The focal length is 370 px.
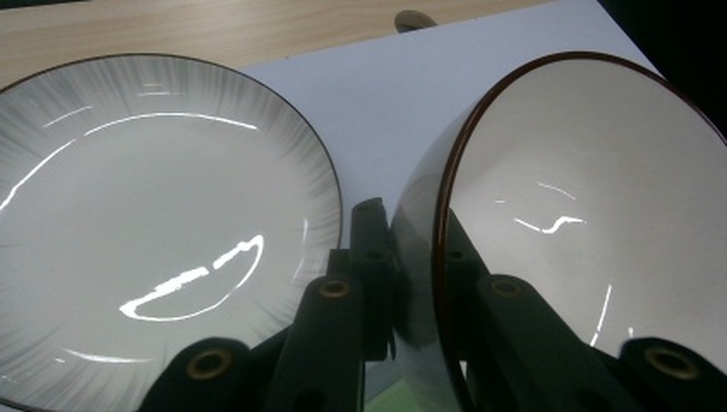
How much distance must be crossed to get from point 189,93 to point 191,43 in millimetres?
86

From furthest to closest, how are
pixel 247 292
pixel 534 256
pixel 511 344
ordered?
pixel 247 292 → pixel 534 256 → pixel 511 344

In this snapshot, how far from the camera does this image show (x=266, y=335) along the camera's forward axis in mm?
175

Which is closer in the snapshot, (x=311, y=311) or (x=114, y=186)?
(x=311, y=311)

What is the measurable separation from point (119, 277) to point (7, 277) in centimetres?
4.2

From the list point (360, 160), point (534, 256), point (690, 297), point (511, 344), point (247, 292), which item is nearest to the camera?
point (511, 344)

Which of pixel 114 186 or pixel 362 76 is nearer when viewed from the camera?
pixel 114 186

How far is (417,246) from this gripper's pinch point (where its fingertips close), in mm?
35

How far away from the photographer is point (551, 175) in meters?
0.13

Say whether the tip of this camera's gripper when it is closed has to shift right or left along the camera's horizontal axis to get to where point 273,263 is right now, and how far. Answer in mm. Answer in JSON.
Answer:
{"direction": "left", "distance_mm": 58}

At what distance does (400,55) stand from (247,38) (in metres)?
0.12

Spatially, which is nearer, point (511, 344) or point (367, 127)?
point (511, 344)

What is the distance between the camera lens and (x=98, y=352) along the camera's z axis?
16.1 cm

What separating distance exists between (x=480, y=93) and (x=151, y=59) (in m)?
0.24

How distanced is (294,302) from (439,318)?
12.9 cm

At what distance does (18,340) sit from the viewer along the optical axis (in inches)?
5.93

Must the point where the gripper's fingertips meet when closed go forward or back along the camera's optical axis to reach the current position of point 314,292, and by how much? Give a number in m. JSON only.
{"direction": "back", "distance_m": 0.043}

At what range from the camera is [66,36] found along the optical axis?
0.25 meters

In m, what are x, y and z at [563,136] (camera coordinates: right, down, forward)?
(0.063, -0.022, 0.117)

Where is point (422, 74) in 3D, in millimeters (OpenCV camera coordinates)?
(46, -104, 293)

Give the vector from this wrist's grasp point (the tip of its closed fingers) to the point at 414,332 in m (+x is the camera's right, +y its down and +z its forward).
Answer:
(0.001, 0.018, -0.038)

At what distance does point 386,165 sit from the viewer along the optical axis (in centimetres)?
25.2

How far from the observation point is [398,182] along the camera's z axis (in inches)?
9.79

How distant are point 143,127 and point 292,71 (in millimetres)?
103

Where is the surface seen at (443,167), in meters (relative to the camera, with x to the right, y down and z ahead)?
(0.017, -0.008, 0.078)

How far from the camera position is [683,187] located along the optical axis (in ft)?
0.36

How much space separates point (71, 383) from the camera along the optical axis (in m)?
0.15
